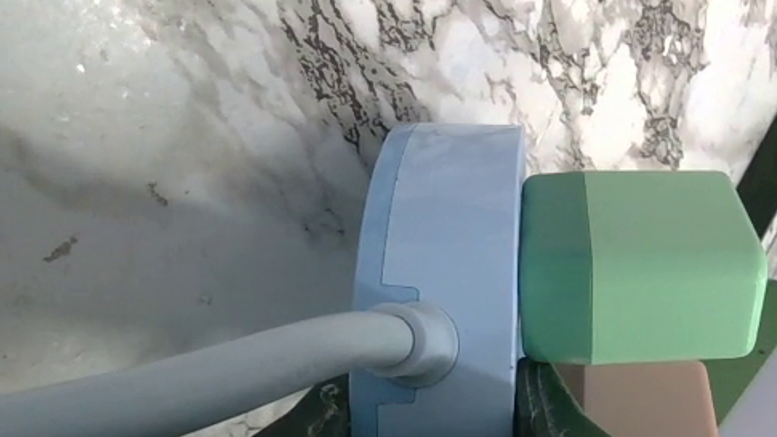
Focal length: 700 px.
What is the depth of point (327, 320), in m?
0.097
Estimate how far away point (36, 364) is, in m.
0.128
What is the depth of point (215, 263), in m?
0.151
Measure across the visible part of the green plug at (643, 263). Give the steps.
Physical size ≈ 4.0 cm
Opposite edges: (643, 172), (643, 360)
Size in pixels = 360 - 172 = 188 px
